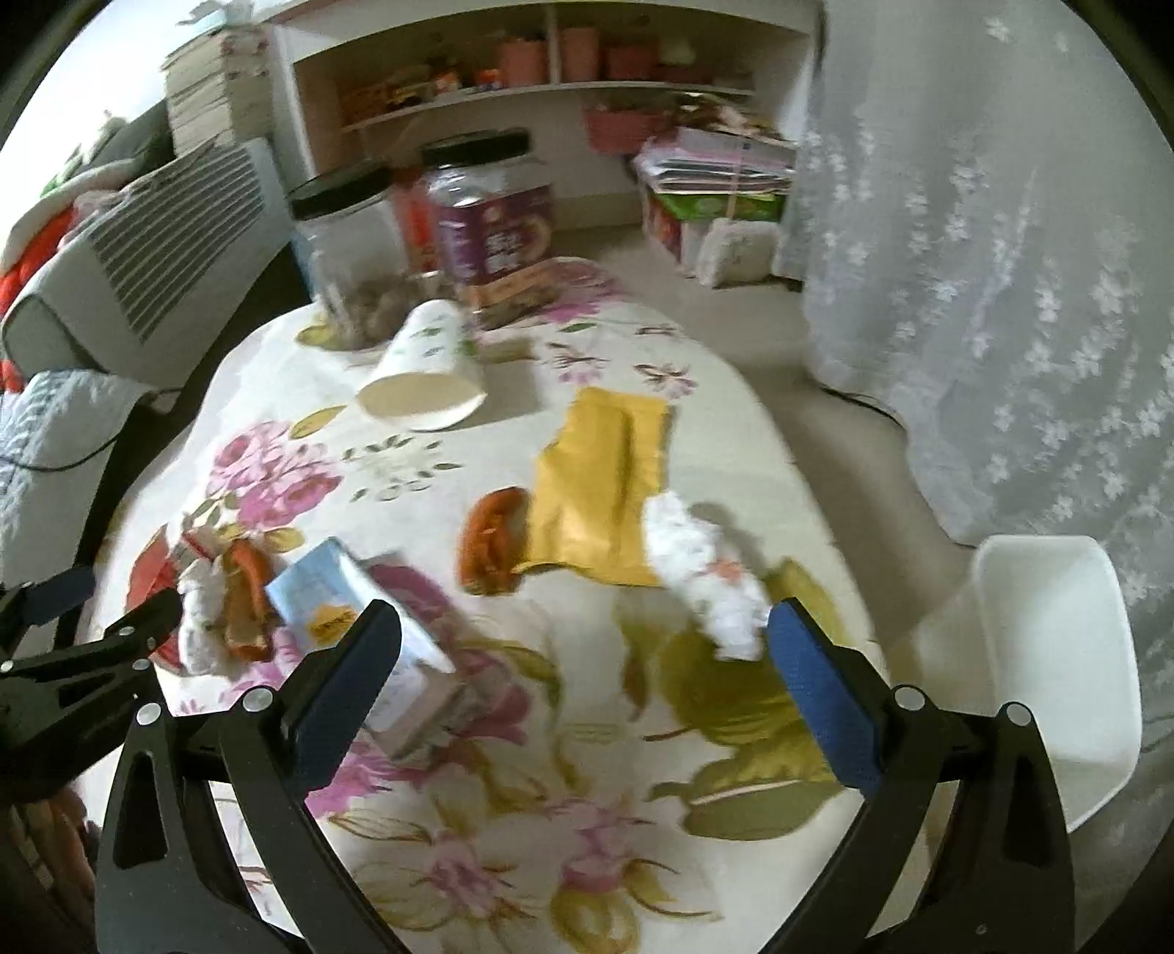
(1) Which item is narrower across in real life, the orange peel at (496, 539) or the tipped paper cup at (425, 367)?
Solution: orange peel
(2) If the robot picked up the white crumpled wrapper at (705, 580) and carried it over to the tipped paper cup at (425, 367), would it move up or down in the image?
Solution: up
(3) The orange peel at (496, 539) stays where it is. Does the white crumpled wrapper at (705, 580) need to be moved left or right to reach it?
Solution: left
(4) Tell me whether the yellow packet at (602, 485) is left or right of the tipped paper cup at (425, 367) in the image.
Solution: right
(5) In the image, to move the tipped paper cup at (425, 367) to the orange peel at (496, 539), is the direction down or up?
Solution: down
